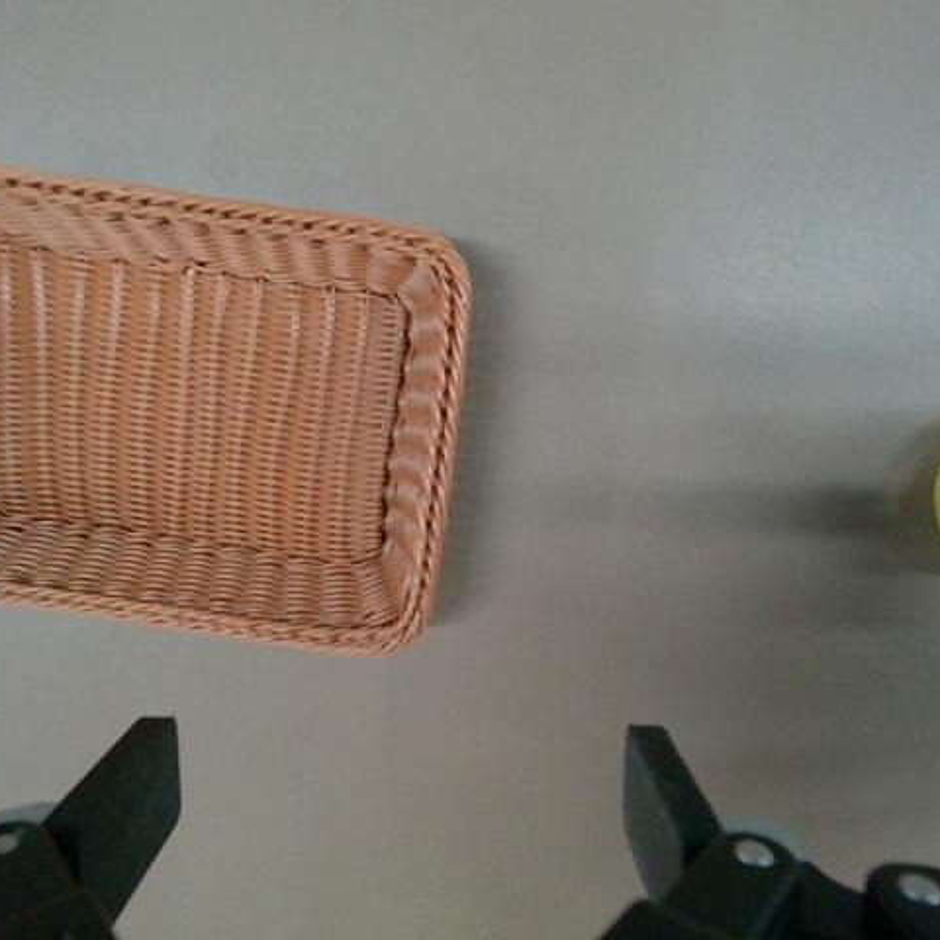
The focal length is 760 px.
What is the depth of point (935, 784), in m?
0.54
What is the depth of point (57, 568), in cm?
46.7
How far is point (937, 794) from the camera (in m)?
0.54
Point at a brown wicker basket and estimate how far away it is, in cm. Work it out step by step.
Pixel: (159, 406)
Opposite edges: (104, 614), (166, 190)
Span in the image = √((166 - 104)² + (614 - 190)²) = 429 px
Real span ≈ 24.6 cm
Distance from the camera = focal length · real span / span in the image = 760 · 24.6 / 429 = 43.6 cm
